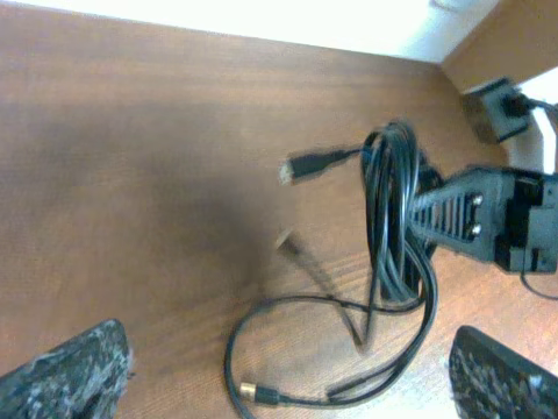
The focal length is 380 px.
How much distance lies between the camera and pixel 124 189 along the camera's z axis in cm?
35.5

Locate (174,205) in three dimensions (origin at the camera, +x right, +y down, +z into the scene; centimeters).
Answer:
(-10.0, -0.4, 37.1)

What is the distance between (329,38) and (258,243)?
47.9cm

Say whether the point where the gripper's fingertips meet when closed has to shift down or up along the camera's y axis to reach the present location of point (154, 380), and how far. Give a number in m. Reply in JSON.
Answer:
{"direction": "down", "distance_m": 0.093}

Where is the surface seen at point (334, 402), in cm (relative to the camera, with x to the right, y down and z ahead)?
(5.0, 17.4, 33.8)

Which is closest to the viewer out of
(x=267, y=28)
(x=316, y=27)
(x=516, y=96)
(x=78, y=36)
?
(x=516, y=96)

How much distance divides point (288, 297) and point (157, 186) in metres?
0.17

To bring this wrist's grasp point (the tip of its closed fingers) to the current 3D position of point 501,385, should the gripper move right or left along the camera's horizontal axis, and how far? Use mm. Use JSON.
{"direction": "right", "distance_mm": 41}

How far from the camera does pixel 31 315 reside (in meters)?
0.27

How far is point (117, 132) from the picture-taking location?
386 mm

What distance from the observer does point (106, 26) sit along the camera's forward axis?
458mm

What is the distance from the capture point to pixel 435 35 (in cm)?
84.5

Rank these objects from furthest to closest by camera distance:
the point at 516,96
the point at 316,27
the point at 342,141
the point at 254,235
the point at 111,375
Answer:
the point at 316,27 → the point at 342,141 → the point at 254,235 → the point at 516,96 → the point at 111,375

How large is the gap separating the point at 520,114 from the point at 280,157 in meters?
0.29

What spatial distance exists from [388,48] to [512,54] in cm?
30.7

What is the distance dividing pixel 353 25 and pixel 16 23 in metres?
0.53

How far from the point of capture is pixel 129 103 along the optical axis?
1.351 ft

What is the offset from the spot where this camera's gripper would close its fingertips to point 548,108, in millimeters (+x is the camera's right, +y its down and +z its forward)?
(168, -98, 135)

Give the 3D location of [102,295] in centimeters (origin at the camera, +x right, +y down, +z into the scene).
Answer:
(-13.6, 6.6, 29.8)

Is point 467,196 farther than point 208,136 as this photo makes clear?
No

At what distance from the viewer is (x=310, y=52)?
0.66 meters

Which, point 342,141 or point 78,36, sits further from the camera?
point 342,141

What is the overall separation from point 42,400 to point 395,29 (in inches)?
33.60

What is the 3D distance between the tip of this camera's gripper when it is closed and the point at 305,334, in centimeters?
28.1

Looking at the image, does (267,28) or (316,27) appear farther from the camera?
(316,27)

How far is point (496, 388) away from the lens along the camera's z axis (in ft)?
0.24

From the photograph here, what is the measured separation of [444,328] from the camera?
0.45 metres
